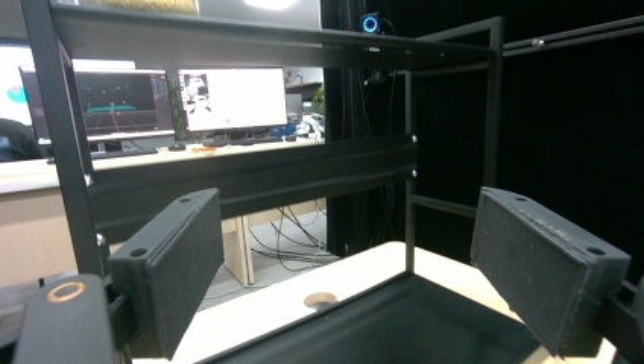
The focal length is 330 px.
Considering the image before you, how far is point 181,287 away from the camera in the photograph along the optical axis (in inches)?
2.92

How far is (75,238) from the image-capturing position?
215mm

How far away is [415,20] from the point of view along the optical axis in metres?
1.18

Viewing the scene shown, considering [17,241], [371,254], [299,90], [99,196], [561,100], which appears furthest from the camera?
[299,90]

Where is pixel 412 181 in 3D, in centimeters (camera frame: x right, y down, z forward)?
(11.4, -0.2, 41.3)

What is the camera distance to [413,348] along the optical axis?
1.031ft

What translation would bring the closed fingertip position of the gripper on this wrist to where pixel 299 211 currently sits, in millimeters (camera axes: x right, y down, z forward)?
(-132, 158, 1782)

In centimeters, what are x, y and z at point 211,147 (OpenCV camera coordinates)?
(-56.0, -17.9, 169.0)

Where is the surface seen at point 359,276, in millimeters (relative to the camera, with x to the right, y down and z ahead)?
(54, 135, 474)

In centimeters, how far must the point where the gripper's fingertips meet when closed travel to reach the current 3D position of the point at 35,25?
21.9

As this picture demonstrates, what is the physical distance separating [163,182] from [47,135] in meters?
1.63

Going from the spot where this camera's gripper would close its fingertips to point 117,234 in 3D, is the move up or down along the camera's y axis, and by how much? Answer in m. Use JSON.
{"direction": "down", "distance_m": 0.029}

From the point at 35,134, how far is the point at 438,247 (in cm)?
173.2

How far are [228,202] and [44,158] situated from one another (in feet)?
5.86

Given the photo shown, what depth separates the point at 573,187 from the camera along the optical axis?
870 millimetres

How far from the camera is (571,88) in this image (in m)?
0.85

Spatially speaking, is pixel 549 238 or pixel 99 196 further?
pixel 99 196

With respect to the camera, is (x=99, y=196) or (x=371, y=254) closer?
(x=99, y=196)

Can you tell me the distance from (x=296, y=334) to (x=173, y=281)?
30.0cm

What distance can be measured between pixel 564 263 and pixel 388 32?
135.9 cm

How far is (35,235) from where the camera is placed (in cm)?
114.5

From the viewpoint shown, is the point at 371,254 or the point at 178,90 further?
the point at 178,90

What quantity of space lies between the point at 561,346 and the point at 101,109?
1.91 m

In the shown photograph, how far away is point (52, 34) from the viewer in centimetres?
19.5

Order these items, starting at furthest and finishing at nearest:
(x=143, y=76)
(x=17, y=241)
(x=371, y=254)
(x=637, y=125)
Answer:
1. (x=143, y=76)
2. (x=17, y=241)
3. (x=637, y=125)
4. (x=371, y=254)

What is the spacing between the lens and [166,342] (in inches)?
2.67

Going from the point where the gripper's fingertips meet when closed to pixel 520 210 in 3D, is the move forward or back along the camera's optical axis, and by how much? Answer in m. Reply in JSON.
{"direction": "back", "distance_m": 0.032}
